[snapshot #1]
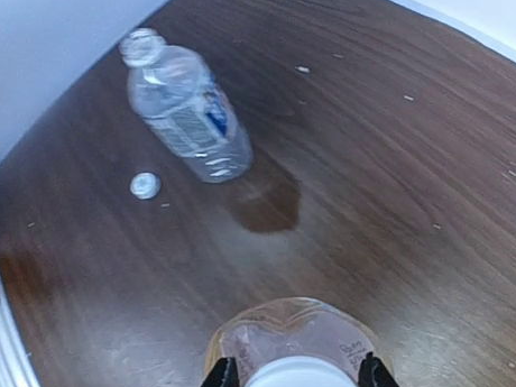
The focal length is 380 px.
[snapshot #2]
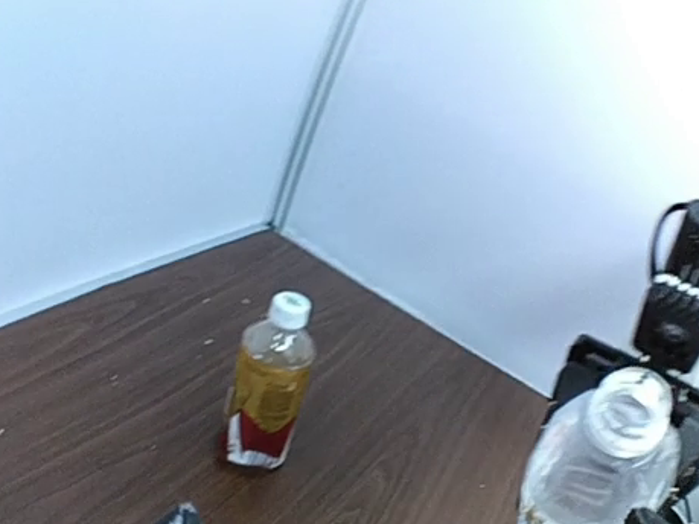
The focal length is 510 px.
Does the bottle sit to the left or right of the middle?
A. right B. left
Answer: A. right
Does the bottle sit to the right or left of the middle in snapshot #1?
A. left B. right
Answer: A. left
